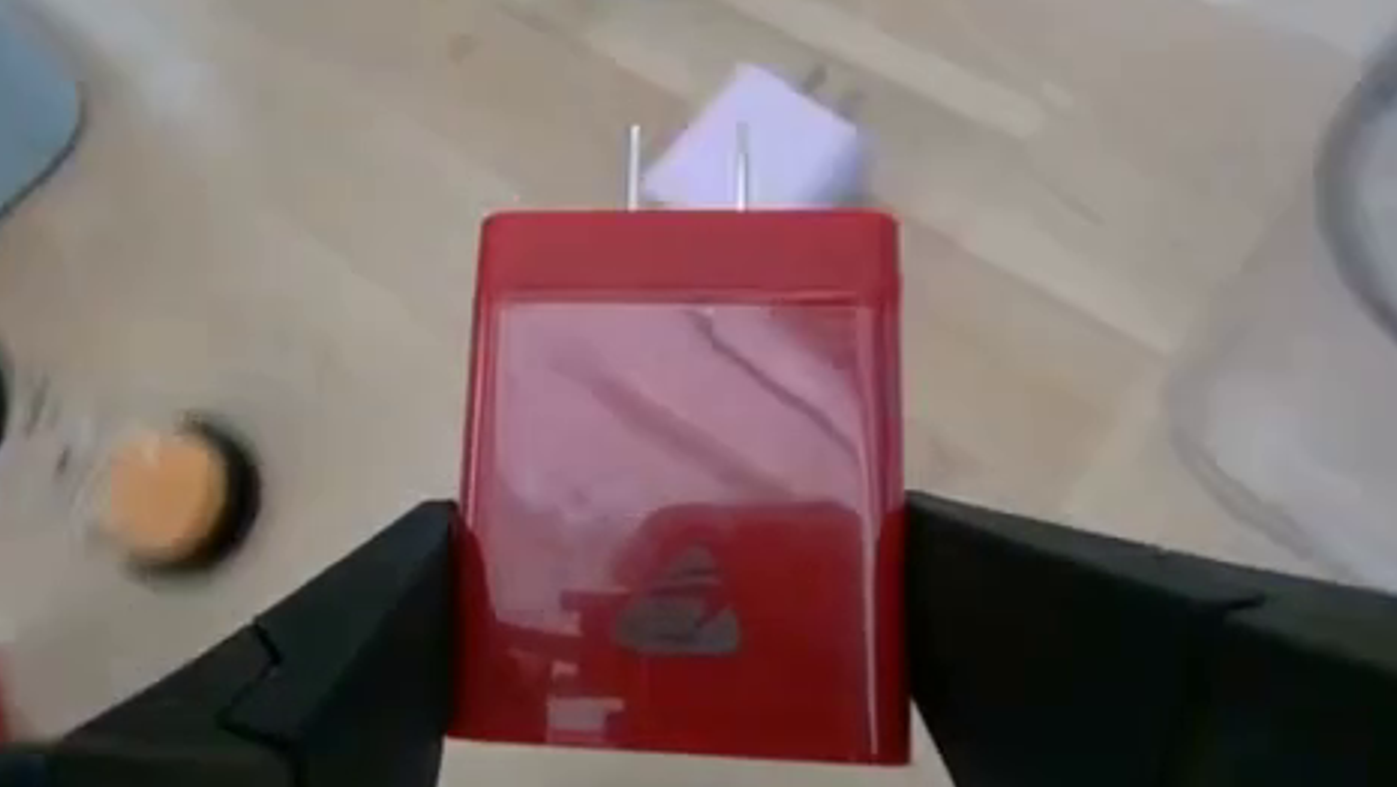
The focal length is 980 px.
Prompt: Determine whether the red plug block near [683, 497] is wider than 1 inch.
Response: yes

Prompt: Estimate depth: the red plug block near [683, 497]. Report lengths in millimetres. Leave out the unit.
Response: 91

